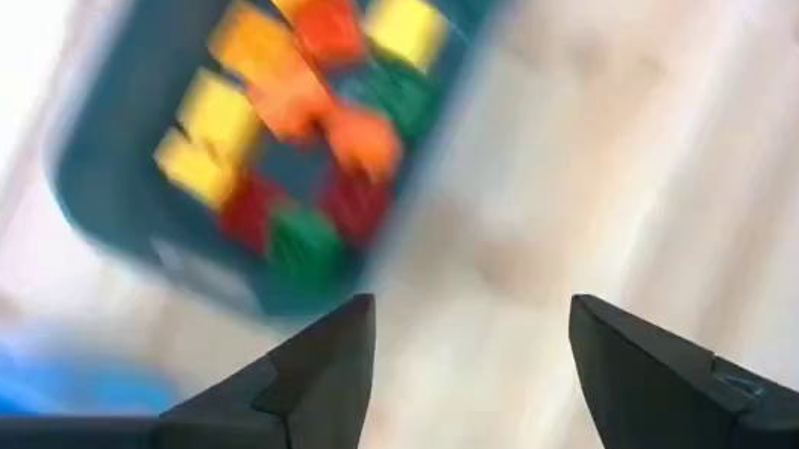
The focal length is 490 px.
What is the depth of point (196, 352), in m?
0.282
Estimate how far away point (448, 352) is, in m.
0.286
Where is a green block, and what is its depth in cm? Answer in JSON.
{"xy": [307, 254], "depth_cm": 25.6}
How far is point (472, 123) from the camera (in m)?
0.283
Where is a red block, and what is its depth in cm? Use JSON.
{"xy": [255, 197], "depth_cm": 25.6}
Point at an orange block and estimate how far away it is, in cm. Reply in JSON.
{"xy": [363, 141], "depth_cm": 24.7}
